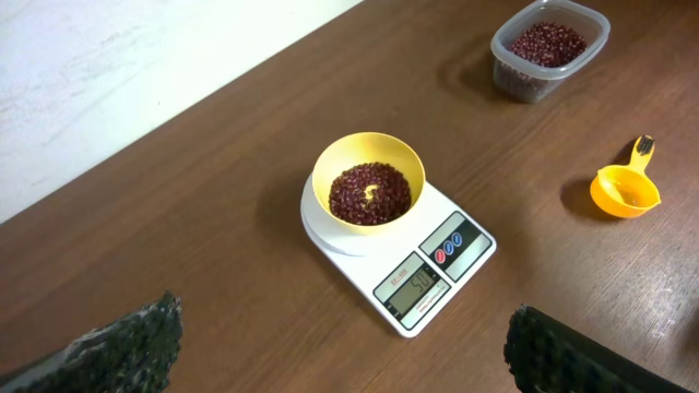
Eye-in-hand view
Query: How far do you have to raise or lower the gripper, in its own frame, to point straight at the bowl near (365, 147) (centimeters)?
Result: down by 6.0
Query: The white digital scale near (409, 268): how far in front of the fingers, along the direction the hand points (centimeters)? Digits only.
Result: 24.5
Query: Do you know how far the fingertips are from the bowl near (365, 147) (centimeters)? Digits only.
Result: 33.7
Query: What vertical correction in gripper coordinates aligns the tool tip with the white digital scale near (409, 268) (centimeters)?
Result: down by 16.9
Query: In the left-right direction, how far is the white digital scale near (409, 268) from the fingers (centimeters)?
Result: right by 6.4
